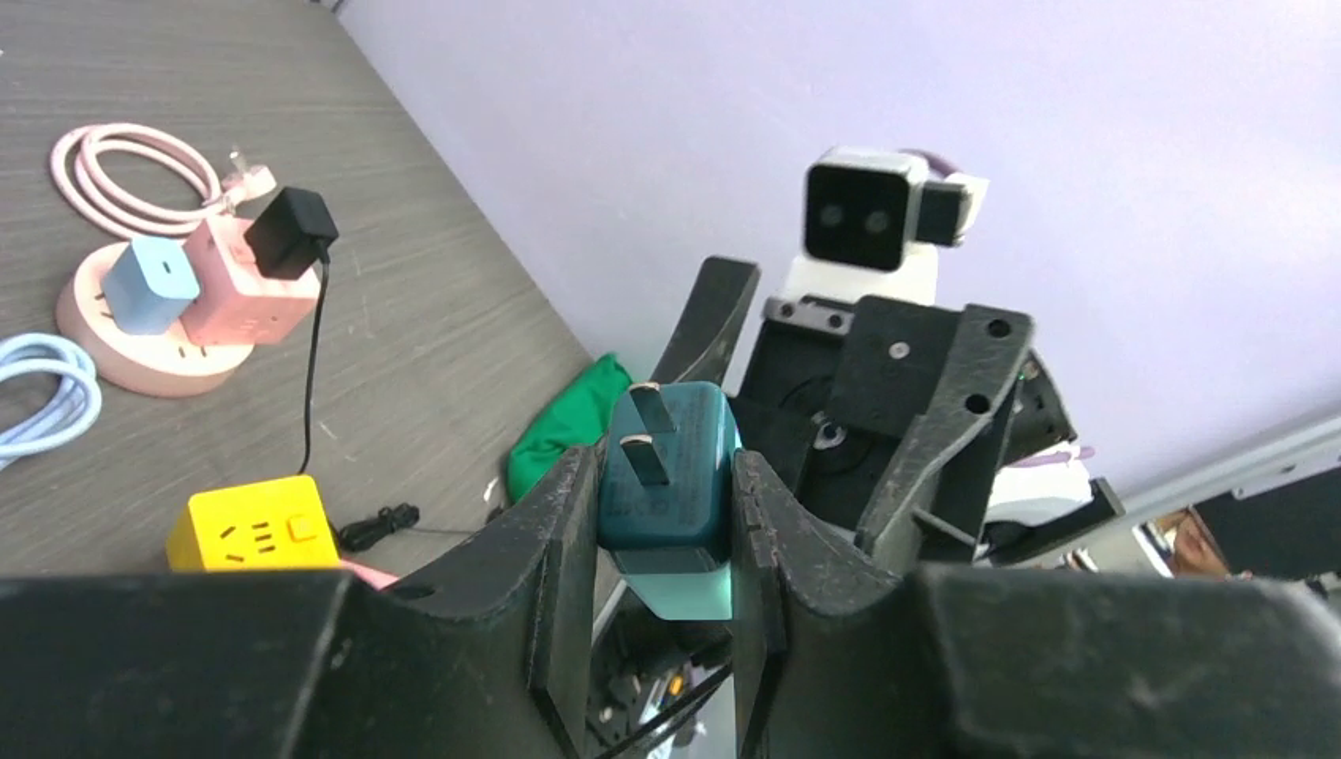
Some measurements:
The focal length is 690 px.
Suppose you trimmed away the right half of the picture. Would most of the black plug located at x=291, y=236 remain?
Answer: yes
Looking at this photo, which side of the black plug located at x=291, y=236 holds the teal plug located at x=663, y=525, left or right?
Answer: right
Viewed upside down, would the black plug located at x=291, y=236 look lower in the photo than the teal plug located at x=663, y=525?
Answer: yes
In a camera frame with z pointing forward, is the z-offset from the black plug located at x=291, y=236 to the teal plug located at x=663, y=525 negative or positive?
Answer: negative
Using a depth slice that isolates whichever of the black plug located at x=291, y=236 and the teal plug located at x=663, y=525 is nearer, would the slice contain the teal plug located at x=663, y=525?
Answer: yes
